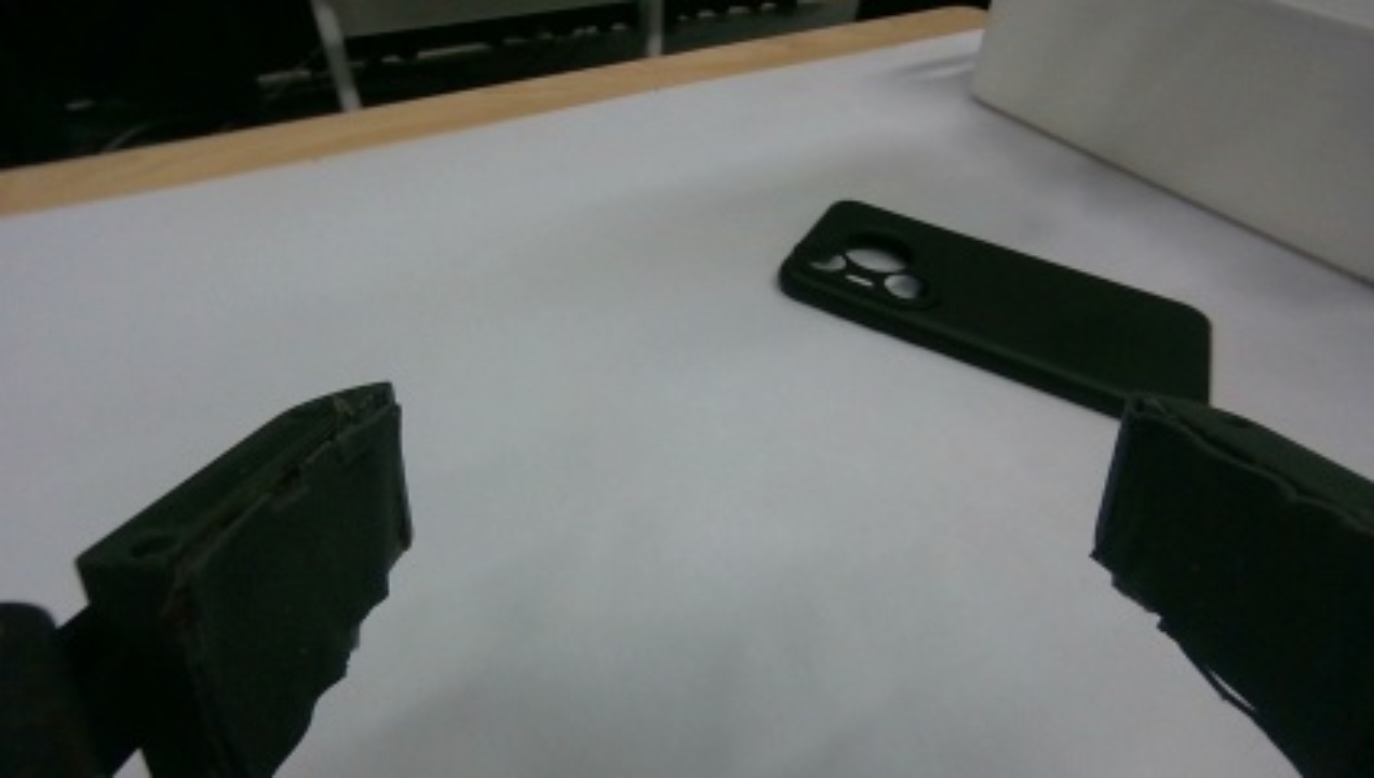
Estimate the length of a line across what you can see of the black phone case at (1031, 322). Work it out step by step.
True size ~ 16.1 cm
Endpoints: (795, 248), (1206, 377)
Apparent size = sqrt((1206 - 795)**2 + (377 - 248)**2) = 431 px
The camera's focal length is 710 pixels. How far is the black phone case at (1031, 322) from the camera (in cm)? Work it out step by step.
Distance = focal length * true size / apparent size = 710 * 16.1 / 431 = 26.5 cm
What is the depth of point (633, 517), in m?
0.211
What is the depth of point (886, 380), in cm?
25.9
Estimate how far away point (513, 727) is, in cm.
16.7
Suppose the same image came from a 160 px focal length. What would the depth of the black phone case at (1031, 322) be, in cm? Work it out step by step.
Distance = focal length * true size / apparent size = 160 * 16.1 / 431 = 6.0 cm
